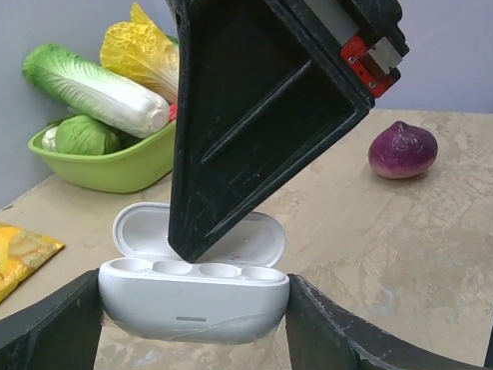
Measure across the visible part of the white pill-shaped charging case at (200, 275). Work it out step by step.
Actual size ≈ 6.4 cm
Edge pixels: (101, 266), (288, 283)
Size in the image = √((288 - 101)² + (283 - 266)²) = 188 px
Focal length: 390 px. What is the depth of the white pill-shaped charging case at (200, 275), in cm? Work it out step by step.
Distance = focal length × actual size / size in the image = 390 × 6.4 / 188 = 13.3 cm
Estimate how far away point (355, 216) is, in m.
0.438
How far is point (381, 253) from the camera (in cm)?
38.7
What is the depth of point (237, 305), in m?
0.127
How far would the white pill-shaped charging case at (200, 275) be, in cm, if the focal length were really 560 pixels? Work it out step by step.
Distance = focal length × actual size / size in the image = 560 × 6.4 / 188 = 19.1 cm
